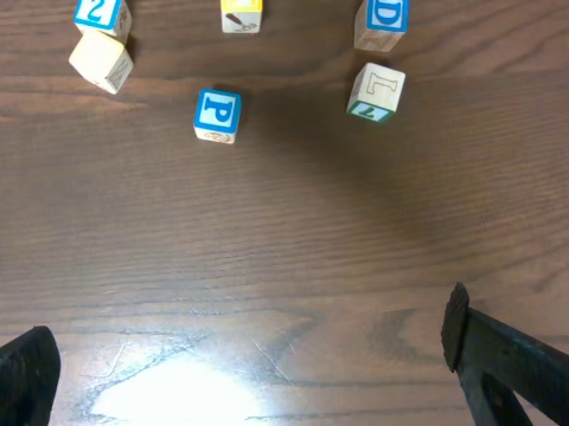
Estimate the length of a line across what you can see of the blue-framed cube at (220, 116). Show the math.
Physical size ~ 3.1 cm
Endpoints: (195, 111), (238, 120)
Size in the image = sqrt((238 - 195)**2 + (120 - 111)**2) = 44 px
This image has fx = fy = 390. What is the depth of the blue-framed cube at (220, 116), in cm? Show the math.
Distance from the camera = focal length * physical size / size in the image = 390 * 3.1 / 44 = 27.5 cm
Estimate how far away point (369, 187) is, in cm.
30.6
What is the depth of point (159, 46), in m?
0.309
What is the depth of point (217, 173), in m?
0.302
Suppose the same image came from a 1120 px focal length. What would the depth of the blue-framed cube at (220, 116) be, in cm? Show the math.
Distance from the camera = focal length * physical size / size in the image = 1120 * 3.1 / 44 = 78.9 cm
